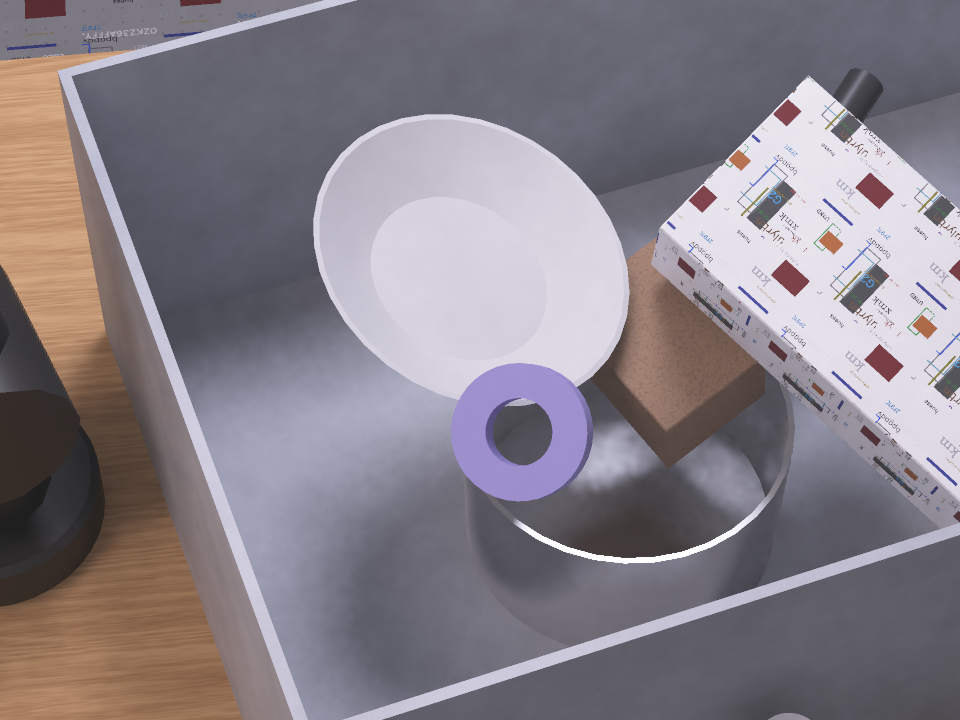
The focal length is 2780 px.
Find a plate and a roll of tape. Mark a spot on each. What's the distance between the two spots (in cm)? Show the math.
Plate: at (469, 254), depth ≈ 140.0 cm
Roll of tape: at (482, 447), depth ≈ 131.0 cm
Difference across the image ≈ 9.4 cm
Depth difference = 140.0 - 131.0 = 9.0 cm
Total distance = sqrt(difference across the image^2 + depth difference^2) = sqrt(9.4^2 + 9.0^2) = 13.0 cm
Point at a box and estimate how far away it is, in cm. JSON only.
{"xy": [674, 367], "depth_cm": 138.6}
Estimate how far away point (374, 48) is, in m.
1.451
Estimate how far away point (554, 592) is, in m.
1.407
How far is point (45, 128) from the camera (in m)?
1.655
